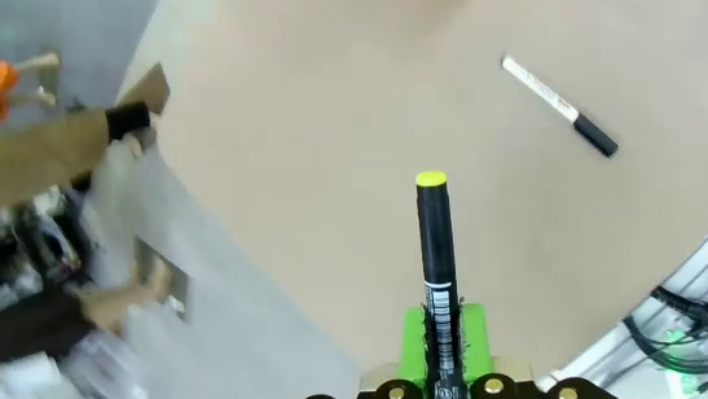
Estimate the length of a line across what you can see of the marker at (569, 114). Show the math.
True size: about 13.9 cm
Opposite edges: (503, 57), (614, 152)
Apparent size = sqrt((614 - 503)^2 + (152 - 57)^2) = 146 px
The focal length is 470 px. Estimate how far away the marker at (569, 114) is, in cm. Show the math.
Distance = focal length * true size / apparent size = 470 * 13.9 / 146 = 44.7 cm
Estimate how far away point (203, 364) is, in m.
2.043
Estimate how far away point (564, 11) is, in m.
0.405
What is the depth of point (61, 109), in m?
2.090
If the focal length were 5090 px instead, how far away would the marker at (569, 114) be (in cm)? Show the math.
Distance = focal length * true size / apparent size = 5090 * 13.9 / 146 = 484.6 cm
